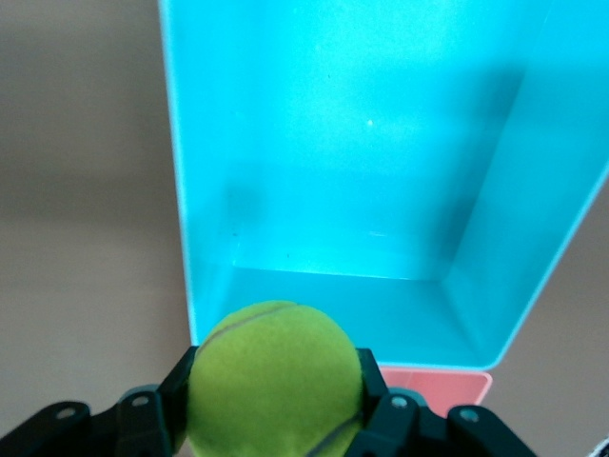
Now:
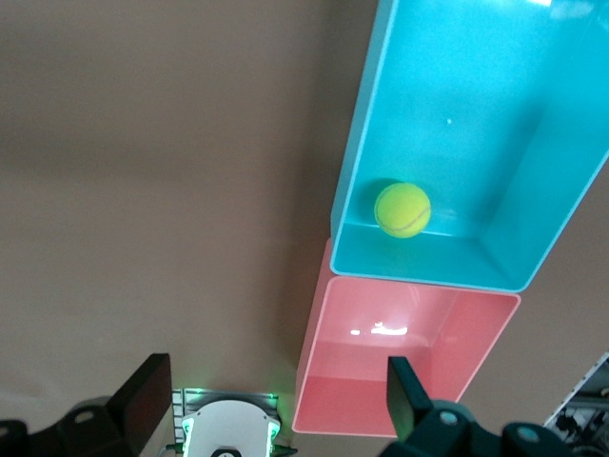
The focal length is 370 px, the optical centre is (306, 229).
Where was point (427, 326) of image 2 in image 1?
hidden
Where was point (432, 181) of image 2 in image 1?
[360, 208]
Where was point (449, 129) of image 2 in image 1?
[372, 134]
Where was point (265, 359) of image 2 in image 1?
hidden
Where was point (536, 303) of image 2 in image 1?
[531, 355]
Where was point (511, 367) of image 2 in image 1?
hidden
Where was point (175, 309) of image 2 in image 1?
[57, 379]
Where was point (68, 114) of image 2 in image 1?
out of view
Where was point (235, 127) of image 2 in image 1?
[56, 150]
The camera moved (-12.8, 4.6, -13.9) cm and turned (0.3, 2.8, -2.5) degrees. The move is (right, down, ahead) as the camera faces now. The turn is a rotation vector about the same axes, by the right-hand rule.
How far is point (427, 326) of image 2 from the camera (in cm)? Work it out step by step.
In image 1: hidden, so can't triangulate
Estimated depth ~ 60.3 cm
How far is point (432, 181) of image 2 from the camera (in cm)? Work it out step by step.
In image 1: (360, 208)
Lens distortion: small
Without the rotation = (360, 208) rotated by (-0.3, -2.8, 2.5) degrees = (342, 212)
Shift in x = 342 - 432 = -90 px
Pixels from centre = 342 - 306 = 36 px
Depth = (focal length * move right - pixels from centre * move ahead) / shift = (370 * (-12.8) - 36 * (-13.9)) / (-90) = (-4736 - (-500.4)) / (-90) = -4235.6 / (-90) = 47.1 cm
